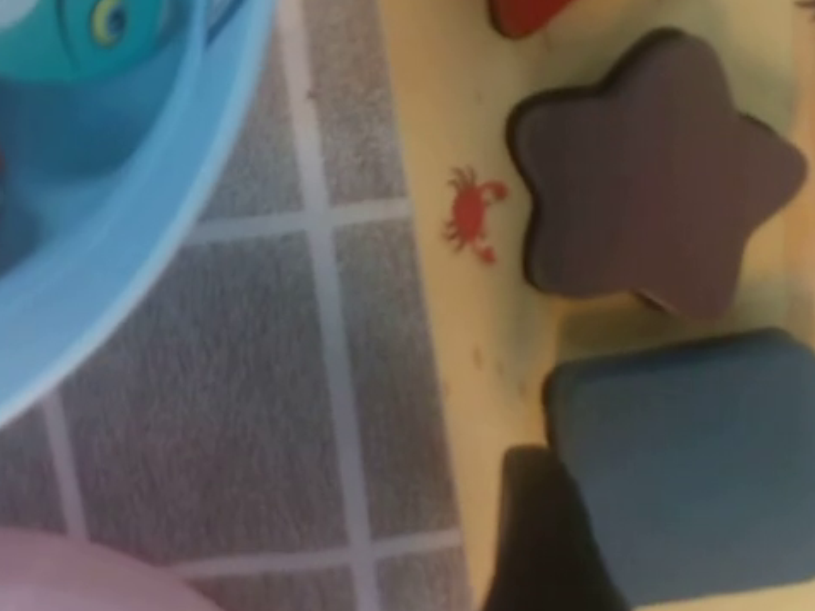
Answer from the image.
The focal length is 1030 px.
1. Could you tell me the width of the brown star?
34 mm
2. I want to know how far the brown star is from the camera.
131 mm
